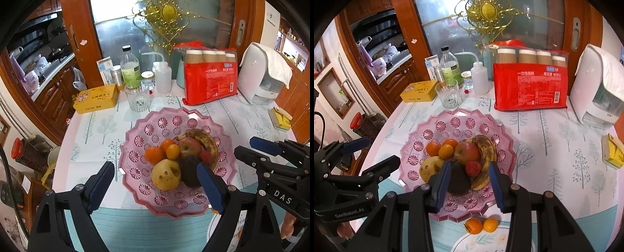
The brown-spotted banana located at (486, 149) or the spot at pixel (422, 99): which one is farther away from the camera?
The spot at pixel (422, 99)
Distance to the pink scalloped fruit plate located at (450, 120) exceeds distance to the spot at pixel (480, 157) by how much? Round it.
About 7 cm
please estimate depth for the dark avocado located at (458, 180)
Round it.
About 22 cm
